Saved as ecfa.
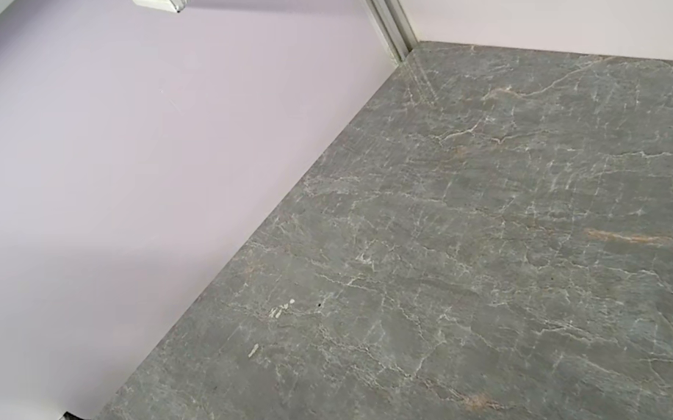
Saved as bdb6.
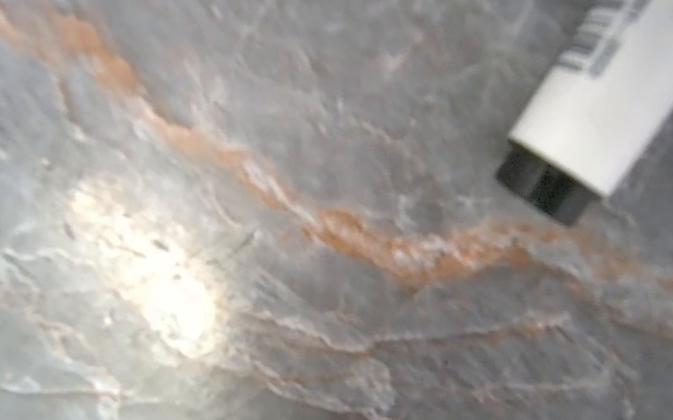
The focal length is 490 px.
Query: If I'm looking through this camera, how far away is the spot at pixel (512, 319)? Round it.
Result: Its depth is about 8 cm.
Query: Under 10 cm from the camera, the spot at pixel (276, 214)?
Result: Yes.
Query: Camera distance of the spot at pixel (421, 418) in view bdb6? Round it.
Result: Depth: 8 cm.
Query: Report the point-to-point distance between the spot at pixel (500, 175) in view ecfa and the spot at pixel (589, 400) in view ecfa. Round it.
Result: Just about 24 cm.
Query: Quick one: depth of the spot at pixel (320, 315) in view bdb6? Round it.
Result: Looks like 8 cm.
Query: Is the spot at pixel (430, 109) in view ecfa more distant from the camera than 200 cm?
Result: No.
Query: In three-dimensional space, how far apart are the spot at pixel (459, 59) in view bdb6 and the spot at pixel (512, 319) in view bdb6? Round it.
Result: About 4 cm.
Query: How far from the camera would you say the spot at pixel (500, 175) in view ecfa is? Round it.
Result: About 52 cm.
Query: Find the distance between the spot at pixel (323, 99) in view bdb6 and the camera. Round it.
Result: Close to 7 cm.
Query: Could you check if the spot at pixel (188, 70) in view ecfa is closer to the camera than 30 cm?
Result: No.
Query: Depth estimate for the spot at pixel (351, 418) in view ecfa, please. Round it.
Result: Somewhere near 43 cm.
